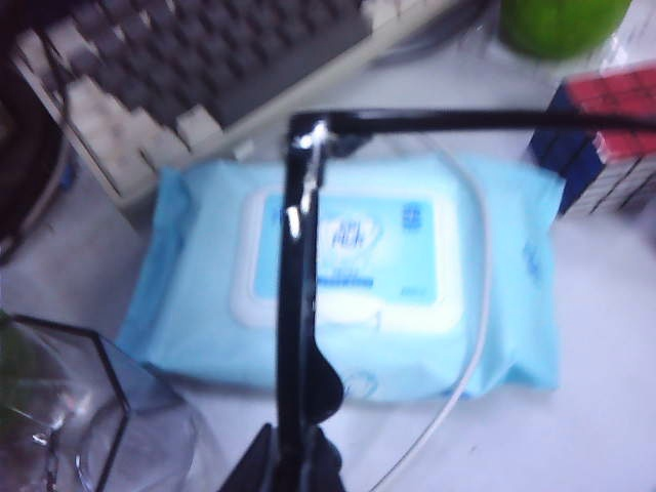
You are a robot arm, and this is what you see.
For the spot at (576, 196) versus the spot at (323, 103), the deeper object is the spot at (323, 103).
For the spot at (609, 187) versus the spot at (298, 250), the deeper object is the spot at (609, 187).
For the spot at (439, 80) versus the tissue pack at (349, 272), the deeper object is the spot at (439, 80).
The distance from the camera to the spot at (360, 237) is 0.242 metres.
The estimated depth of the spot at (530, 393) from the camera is 0.249 metres.
